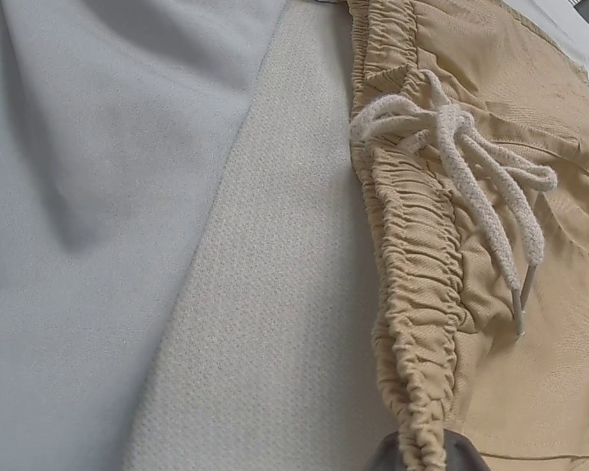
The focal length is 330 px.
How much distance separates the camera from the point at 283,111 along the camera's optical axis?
14.5 cm

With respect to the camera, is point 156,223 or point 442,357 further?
point 156,223

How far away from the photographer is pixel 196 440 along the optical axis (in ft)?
0.288

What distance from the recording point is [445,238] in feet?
0.320

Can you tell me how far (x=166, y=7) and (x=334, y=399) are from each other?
0.154 meters

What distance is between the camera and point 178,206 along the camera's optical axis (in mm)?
107

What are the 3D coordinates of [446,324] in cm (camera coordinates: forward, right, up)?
(8.4, 4.2, -2.5)

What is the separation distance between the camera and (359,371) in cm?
11.0

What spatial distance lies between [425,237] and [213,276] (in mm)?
68

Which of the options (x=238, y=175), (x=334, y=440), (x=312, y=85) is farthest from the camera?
(x=312, y=85)

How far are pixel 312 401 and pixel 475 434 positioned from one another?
68 mm

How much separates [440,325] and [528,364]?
0.092 m

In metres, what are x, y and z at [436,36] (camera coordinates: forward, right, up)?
(0.160, 0.071, 0.115)

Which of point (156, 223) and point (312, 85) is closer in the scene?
point (156, 223)

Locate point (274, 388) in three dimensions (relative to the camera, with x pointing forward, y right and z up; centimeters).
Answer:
(10.0, -0.8, -4.7)

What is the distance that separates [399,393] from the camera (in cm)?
7.4

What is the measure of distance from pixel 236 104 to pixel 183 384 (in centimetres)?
10.1

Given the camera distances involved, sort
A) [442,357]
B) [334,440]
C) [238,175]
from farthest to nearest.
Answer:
[238,175] → [334,440] → [442,357]

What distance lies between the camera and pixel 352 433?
10.0 centimetres

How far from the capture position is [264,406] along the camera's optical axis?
0.318ft

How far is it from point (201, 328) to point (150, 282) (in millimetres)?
21

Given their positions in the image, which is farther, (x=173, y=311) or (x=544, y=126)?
(x=544, y=126)

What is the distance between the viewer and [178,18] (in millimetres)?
120
